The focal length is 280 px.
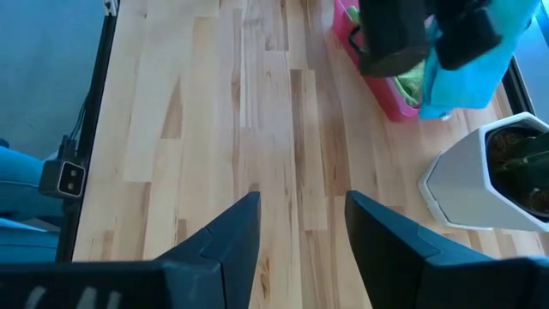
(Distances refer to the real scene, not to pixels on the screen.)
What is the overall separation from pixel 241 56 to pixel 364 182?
12.07 inches

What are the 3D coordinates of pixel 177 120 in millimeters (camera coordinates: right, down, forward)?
(-166, -57, 451)

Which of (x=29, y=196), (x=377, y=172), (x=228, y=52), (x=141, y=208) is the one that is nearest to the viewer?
(x=141, y=208)

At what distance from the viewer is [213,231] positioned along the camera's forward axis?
0.07 meters

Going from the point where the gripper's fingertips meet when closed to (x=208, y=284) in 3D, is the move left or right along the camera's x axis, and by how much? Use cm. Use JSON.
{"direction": "left", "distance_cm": 2.3}

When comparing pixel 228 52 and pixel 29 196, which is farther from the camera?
pixel 29 196

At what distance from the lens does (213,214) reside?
41.0 cm

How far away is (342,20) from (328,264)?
408 mm

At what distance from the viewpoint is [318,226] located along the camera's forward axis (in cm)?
41.6

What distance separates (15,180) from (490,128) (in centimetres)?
85.1

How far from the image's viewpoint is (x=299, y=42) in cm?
51.9

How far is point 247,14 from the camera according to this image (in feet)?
1.74

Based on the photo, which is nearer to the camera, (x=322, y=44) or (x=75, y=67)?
(x=322, y=44)

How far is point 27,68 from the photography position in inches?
50.05

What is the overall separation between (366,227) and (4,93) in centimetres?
170.5

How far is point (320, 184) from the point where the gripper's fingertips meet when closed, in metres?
0.33

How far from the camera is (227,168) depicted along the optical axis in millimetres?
433

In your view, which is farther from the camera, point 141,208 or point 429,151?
point 429,151

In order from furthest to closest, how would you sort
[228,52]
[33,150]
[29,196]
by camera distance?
[33,150], [29,196], [228,52]

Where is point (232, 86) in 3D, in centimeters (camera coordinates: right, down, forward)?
(-8.1, -12.0, 48.0)

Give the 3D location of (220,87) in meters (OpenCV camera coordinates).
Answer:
(-0.101, -0.118, 0.477)

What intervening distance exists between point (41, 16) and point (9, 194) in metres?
1.26

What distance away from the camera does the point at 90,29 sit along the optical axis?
1367 millimetres

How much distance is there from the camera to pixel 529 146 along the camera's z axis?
31.5cm

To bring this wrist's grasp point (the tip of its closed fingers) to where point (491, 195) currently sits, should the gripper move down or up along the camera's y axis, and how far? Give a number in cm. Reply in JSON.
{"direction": "down", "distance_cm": 2.6}

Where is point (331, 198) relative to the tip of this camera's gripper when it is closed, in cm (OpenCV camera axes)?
(7.0, 4.8, 32.1)

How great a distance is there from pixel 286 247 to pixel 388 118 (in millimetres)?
277
